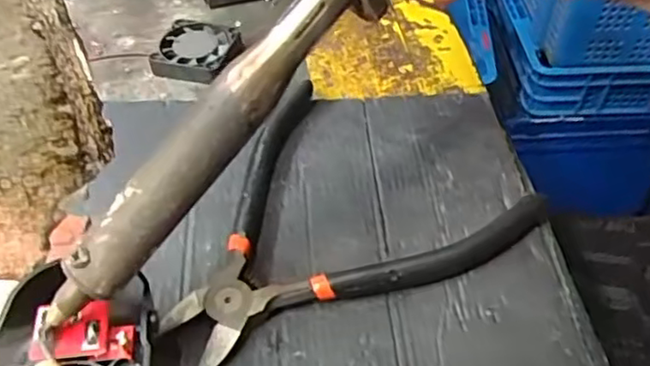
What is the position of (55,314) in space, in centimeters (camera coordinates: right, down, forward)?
(-8.4, 4.1, 20.3)

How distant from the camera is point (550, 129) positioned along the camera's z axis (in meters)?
1.097

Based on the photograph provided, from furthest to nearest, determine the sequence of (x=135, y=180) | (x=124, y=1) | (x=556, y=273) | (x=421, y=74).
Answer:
(x=124, y=1) → (x=421, y=74) → (x=556, y=273) → (x=135, y=180)

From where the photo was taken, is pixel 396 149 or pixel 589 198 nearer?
pixel 396 149

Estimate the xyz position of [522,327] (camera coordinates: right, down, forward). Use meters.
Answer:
(0.074, 0.054, 0.244)

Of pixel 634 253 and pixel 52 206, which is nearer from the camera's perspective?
pixel 52 206

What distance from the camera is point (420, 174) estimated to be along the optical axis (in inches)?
11.70

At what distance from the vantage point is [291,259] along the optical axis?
27.0 centimetres

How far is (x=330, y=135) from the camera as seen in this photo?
1.038 ft

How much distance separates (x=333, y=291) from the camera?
0.813ft

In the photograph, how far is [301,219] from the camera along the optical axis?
11.06 inches

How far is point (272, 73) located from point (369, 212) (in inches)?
4.12

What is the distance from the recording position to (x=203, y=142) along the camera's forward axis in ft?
0.640

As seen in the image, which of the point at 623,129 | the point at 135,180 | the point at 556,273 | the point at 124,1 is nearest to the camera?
the point at 135,180

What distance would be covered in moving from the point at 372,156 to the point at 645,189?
3.232 ft

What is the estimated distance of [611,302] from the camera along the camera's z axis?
15.65 inches

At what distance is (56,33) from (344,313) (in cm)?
14.2

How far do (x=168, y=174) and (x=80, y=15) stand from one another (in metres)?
0.241

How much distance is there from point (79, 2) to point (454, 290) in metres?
0.292

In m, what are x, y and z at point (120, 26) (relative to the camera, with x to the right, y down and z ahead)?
(-0.121, -0.093, 0.382)

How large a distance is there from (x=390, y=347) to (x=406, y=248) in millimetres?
46

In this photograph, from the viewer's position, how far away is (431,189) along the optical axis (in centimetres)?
29.0

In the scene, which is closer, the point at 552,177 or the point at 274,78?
the point at 274,78
